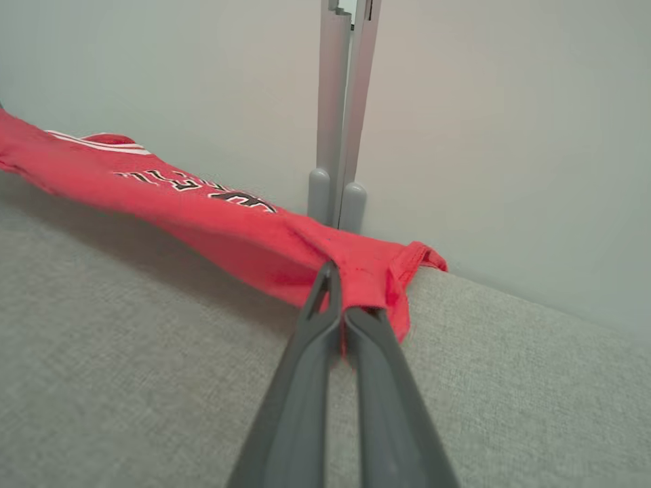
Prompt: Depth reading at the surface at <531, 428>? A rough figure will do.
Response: 7 inches

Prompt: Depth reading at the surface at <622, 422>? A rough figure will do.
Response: 7 inches

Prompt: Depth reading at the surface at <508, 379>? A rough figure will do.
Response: 8 inches

